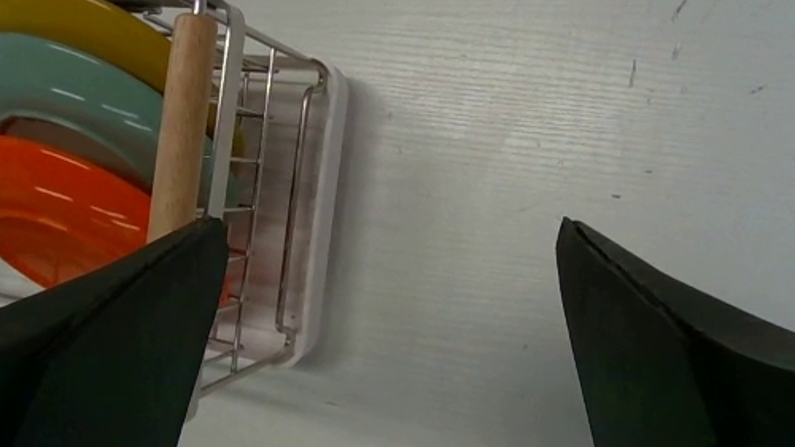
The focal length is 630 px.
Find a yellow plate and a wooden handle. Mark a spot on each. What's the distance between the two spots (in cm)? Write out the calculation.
Yellow plate: pixel (37, 7), depth ≈ 26.2 cm
Wooden handle: pixel (191, 54), depth ≈ 21.2 cm
Difference in the image plane ≈ 8.9 cm
Depth difference = 26.2 − 21.2 = 5.0 cm
Straight-line distance = √(difference in the image plane² + depth difference²) = √(8.9² + 5.0²) = 10.2 cm
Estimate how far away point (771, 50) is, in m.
0.328
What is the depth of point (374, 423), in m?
0.371
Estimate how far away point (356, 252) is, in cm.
38.0
